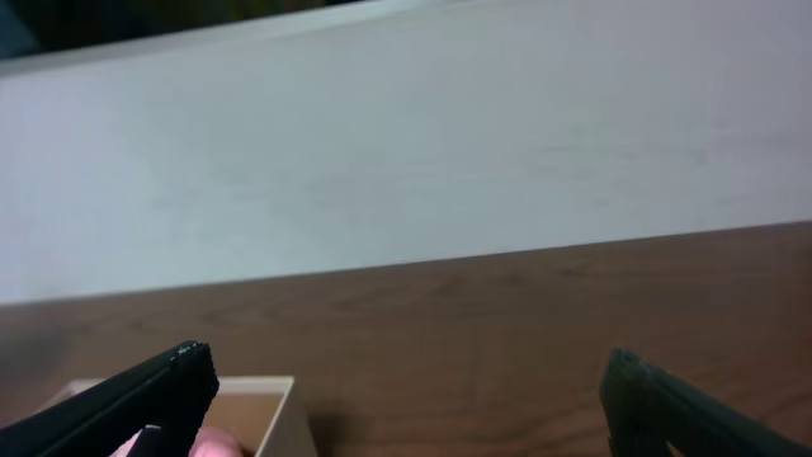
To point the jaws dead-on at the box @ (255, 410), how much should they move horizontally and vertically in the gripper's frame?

Left 10.6 cm; down 17.0 cm.

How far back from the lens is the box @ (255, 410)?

Roughly 29.3 cm.

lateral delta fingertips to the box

Left 10.6 cm.

